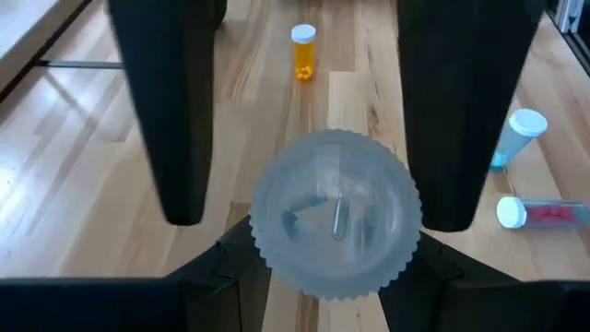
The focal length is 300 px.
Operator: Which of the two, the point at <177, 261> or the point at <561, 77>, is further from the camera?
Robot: I'd go with the point at <561, 77>.
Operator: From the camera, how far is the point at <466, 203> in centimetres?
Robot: 6.7 cm, roughly.
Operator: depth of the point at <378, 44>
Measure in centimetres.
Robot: 41.8 cm.
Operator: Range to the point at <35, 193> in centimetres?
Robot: Looks like 30.1 cm.
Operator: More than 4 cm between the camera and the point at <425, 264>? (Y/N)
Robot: Y
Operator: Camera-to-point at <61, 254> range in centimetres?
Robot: It's about 26.5 cm away.
